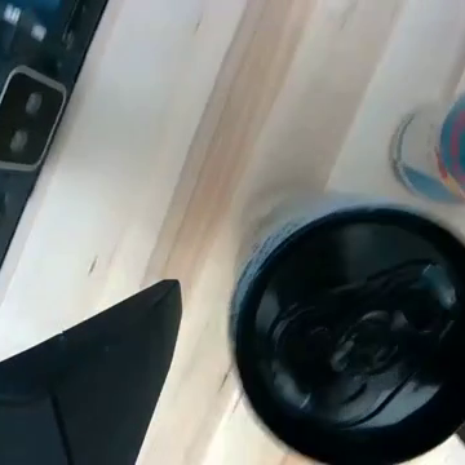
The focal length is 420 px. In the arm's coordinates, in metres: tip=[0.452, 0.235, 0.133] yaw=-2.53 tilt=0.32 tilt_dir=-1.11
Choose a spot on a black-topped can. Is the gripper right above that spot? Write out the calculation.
Black-topped can: at (362, 328)
Spot straight below the gripper: (333, 304)
Offset right in the picture ≈ 0.003 m
Offset up in the picture ≈ 0.000 m
Picture right, in the arm's axes = (cos(yaw), sin(yaw)) = (cos(-2.53), sin(-2.53)) = (-0.819, -0.574)
Picture up, in the arm's axes = (-sin(yaw), cos(yaw)) = (0.574, -0.819)
Move = offset right * picture right + offset up * picture up = 0.003 * (-0.819, -0.574) + 0.000 * (0.574, -0.819) = (-0.002, -0.002) m
Target = tip + move = (0.452, 0.235) + (-0.002, -0.002) = (0.450, 0.233) m
Distance to move = sqrt((-0.002)^2 + (-0.002)^2) = 0.003 m
Lined up (within 0.02 m)? 0.003 < 0.02, so yes
